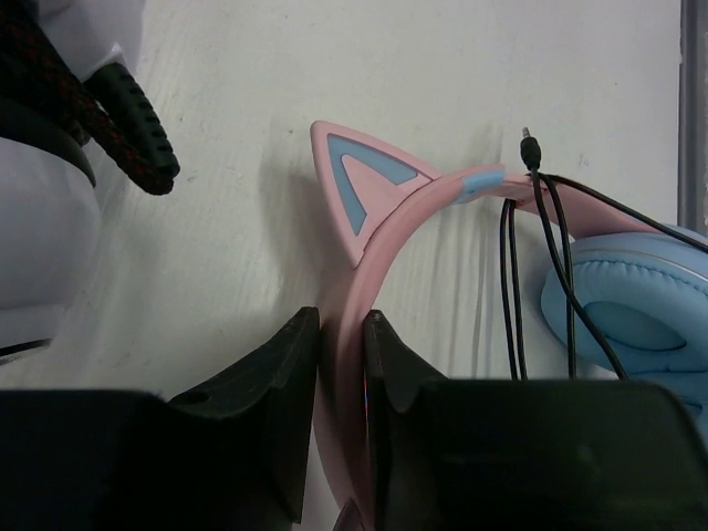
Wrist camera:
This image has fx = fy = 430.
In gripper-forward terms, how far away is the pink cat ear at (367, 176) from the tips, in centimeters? 4 cm
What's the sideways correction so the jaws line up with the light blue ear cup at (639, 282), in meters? right 0.12 m
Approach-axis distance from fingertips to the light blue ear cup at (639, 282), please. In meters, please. 0.03 m
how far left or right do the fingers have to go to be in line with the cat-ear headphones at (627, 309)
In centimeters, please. right 13 cm
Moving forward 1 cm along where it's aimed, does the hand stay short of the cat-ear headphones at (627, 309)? yes
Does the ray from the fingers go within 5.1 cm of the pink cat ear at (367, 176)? yes
